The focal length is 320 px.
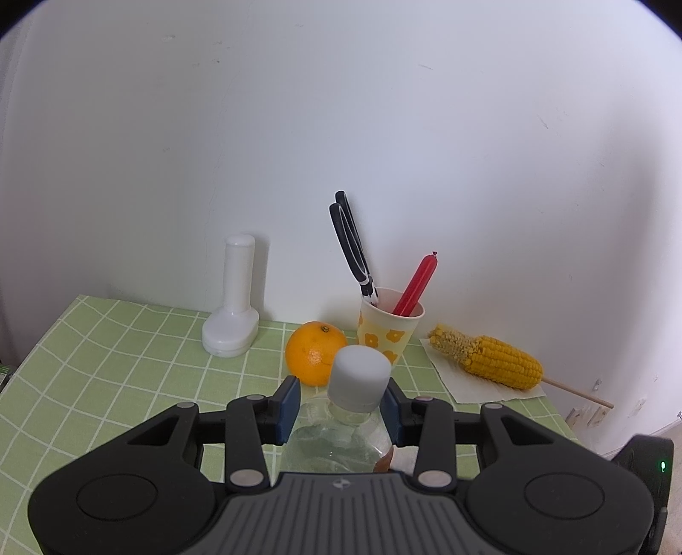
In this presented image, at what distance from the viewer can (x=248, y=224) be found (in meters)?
0.358

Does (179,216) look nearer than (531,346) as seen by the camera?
Yes

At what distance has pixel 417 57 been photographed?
0.289 metres

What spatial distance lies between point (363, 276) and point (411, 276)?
10.0 cm

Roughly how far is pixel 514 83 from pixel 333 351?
0.394 m

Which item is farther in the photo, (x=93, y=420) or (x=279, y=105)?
(x=279, y=105)

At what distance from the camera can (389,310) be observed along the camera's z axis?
0.375 metres

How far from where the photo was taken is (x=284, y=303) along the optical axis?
1.320ft

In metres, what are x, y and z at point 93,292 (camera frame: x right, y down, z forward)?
(-0.375, 0.005, 0.368)

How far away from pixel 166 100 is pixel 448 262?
409 mm

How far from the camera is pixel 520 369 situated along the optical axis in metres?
0.346

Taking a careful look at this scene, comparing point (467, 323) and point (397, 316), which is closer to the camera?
point (397, 316)

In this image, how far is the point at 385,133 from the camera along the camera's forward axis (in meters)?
0.327

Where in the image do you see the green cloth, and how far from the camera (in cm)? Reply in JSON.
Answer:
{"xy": [106, 375], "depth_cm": 24.1}

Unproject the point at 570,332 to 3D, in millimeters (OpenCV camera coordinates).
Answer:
(399, 75, 455)

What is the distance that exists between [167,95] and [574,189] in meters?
0.558

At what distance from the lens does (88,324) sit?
28.8cm

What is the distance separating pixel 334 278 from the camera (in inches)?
15.51
